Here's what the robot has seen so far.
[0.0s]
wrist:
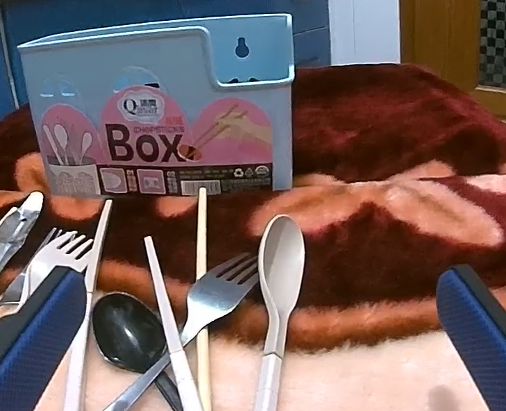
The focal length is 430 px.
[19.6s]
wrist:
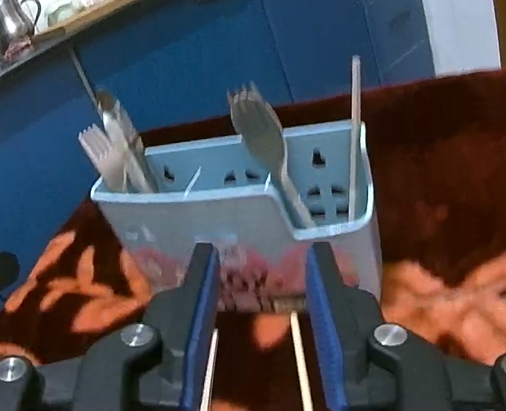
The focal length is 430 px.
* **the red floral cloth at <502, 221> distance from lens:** 11.2 inches
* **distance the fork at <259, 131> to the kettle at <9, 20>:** 39.5 inches
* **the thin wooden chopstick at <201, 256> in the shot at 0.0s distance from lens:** 8.3 inches
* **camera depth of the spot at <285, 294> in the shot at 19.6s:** 11.4 inches
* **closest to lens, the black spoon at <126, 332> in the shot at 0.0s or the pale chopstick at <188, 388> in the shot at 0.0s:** The pale chopstick
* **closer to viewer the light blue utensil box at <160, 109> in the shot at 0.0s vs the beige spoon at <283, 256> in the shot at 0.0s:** The beige spoon
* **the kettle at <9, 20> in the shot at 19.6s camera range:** 35.9 inches
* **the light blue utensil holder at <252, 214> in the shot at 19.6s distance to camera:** 9.8 inches
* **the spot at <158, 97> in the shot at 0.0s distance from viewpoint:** 9.8 inches
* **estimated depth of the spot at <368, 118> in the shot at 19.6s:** 18.6 inches
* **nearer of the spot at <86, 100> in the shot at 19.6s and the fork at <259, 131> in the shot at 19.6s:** The fork at <259, 131> in the shot at 19.6s
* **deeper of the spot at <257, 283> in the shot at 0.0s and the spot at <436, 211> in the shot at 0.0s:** The spot at <436, 211> in the shot at 0.0s
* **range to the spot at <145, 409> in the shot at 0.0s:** 5.5 inches
